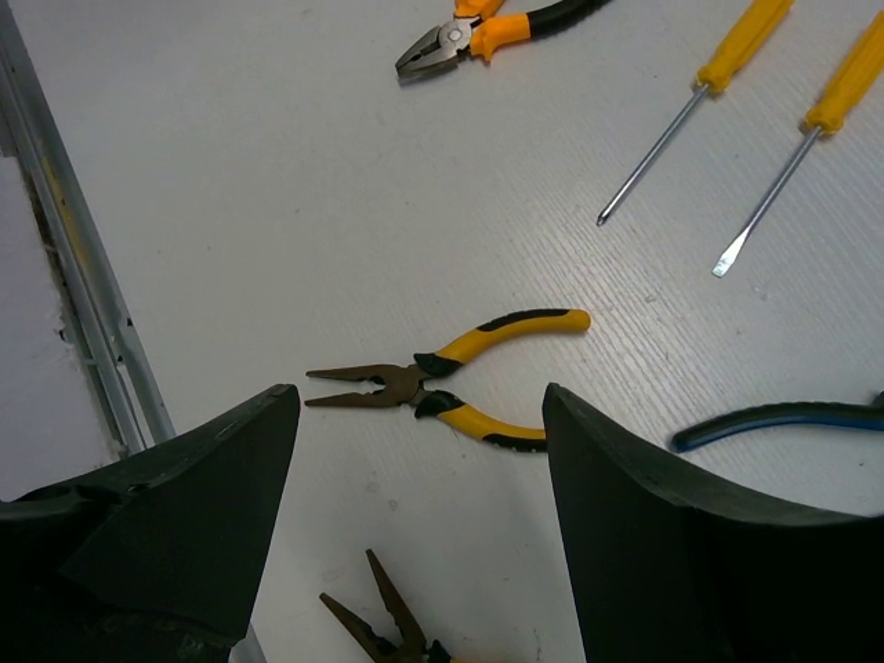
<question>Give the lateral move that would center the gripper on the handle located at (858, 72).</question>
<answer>Around 215 millimeters right.</answer>
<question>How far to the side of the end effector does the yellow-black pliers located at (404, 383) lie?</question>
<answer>About 16 millimeters left.</answer>
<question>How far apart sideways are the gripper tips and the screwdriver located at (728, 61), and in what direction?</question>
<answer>Estimate: 159 millimeters right.</answer>
